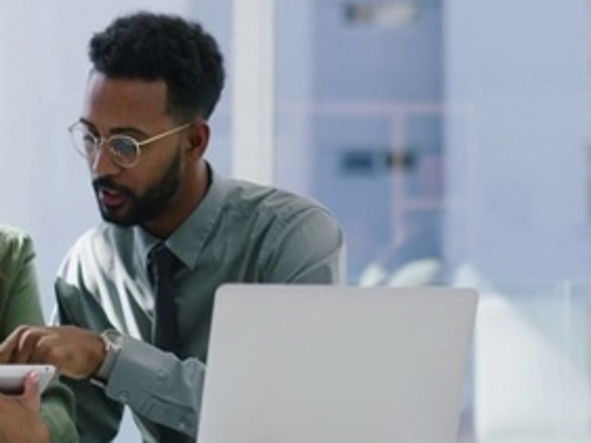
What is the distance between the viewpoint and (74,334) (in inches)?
117

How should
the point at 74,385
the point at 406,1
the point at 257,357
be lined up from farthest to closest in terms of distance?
the point at 406,1 > the point at 74,385 > the point at 257,357

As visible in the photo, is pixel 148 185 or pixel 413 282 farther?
pixel 413 282

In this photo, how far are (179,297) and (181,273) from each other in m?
0.04

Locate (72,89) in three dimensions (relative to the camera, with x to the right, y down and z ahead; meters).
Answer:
(-0.50, -0.30, 4.58)

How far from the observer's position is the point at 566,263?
4.37m

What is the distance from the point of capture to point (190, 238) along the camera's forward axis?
354 centimetres

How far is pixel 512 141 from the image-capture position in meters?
4.38

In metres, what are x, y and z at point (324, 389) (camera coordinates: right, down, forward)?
(0.04, 0.20, 2.45)

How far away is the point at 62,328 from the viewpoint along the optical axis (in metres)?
2.98

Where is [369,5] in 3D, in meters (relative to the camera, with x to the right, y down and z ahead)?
(0.16, -0.47, 4.40)

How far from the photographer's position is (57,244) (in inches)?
181

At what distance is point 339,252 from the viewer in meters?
3.59

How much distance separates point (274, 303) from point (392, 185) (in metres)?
2.00

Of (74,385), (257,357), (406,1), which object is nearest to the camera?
(257,357)

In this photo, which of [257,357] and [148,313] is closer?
[257,357]

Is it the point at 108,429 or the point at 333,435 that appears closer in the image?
the point at 333,435

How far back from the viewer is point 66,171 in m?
4.59

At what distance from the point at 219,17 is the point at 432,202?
62 cm

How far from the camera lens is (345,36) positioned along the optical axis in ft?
14.5

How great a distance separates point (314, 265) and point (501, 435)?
1093mm

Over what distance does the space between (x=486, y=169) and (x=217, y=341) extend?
2.03 m

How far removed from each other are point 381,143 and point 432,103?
5.5 inches
